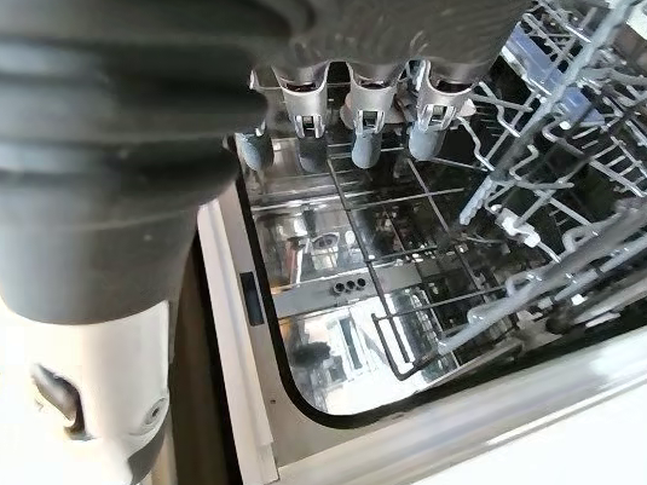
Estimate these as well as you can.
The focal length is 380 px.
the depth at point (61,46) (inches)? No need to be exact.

2in

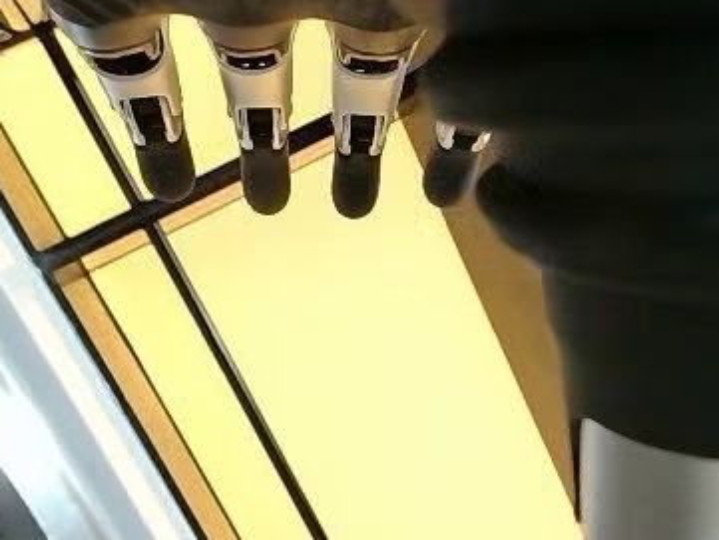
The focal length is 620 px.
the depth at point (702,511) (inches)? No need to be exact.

3in

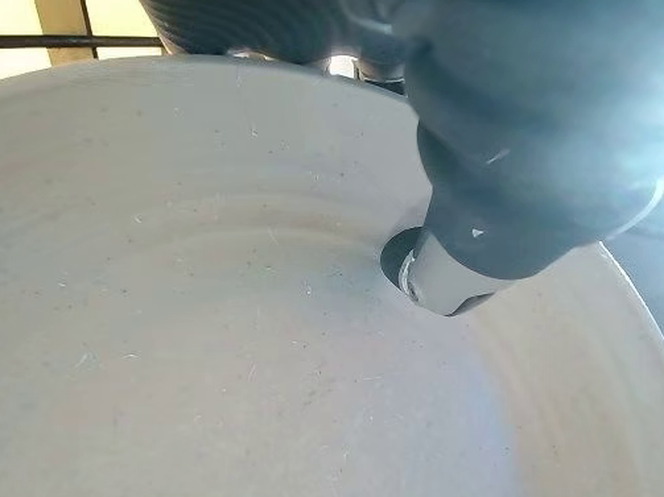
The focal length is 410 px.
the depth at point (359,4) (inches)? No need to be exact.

3in

